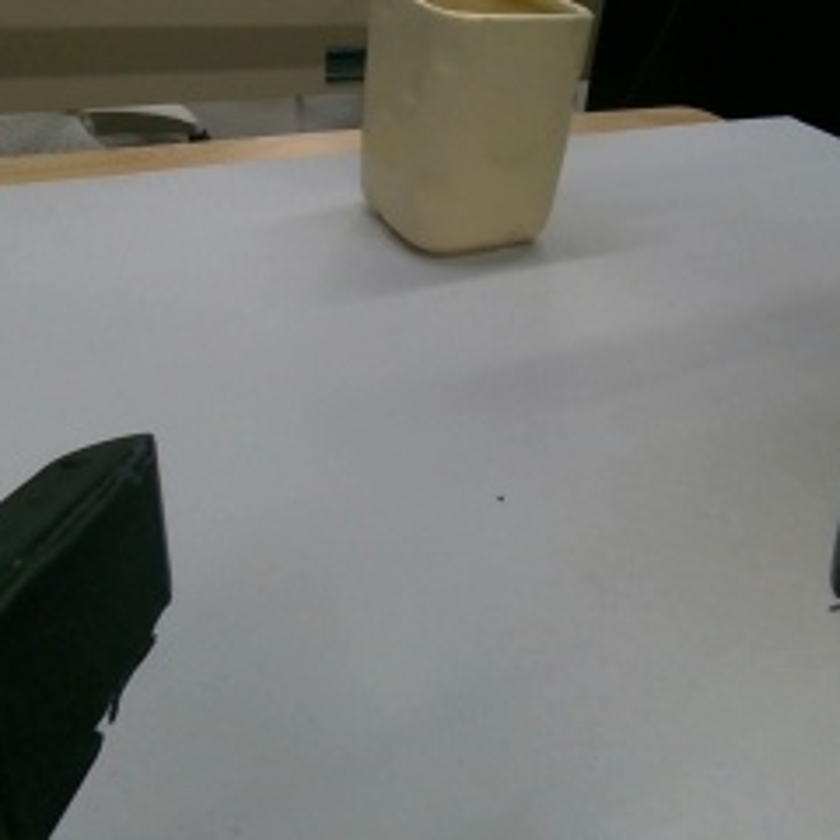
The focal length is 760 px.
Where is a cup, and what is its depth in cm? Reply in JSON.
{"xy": [474, 61], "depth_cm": 30.9}
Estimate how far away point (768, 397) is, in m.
0.306
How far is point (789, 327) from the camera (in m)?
0.354
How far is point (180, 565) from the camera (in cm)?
21.4
